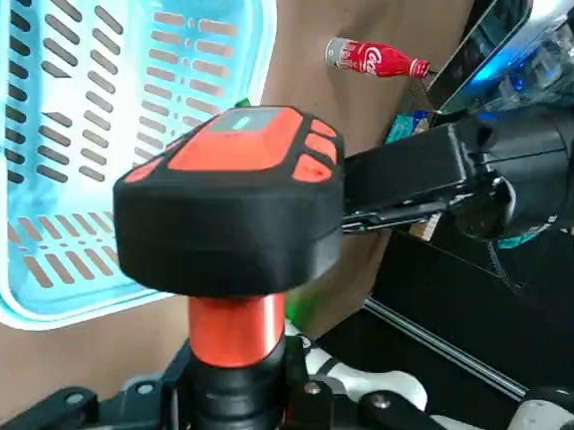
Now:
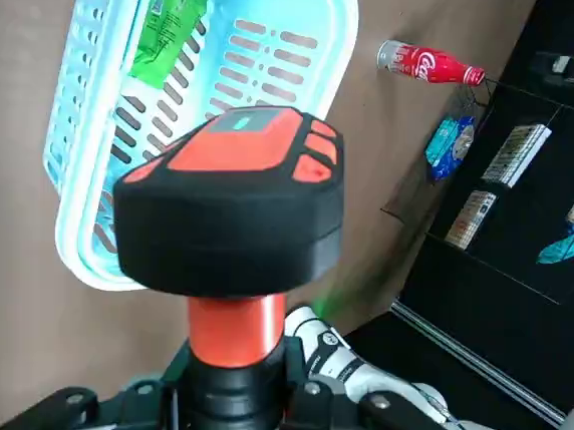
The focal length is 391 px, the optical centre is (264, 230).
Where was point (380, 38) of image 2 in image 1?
[327, 36]
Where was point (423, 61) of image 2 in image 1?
[370, 56]
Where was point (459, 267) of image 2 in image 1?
[426, 258]
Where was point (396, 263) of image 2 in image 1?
[365, 259]
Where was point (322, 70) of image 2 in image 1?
[260, 66]
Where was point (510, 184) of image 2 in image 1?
hidden
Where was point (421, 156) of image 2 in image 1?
hidden
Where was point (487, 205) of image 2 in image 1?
hidden
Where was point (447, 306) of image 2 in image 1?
[417, 298]
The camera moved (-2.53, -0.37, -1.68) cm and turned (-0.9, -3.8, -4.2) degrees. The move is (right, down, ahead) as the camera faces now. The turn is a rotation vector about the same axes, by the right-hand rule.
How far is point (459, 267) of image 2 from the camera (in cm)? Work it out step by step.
In image 1: (426, 258)
Lens distortion: small
Without the rotation = (426, 258) rotated by (0.9, 3.8, 4.2) degrees = (455, 266)
Disparity in x = 455 - 459 = -4 px, too small to triangulate
Estimated depth ≈ 129.8 cm
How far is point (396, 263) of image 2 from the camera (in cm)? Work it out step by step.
In image 1: (365, 259)
Lens distortion: small
Without the rotation = (365, 259) rotated by (0.9, 3.8, 4.2) degrees = (391, 262)
Disparity in x = 391 - 396 = -5 px, too small to triangulate
Estimated depth ≈ 129.7 cm
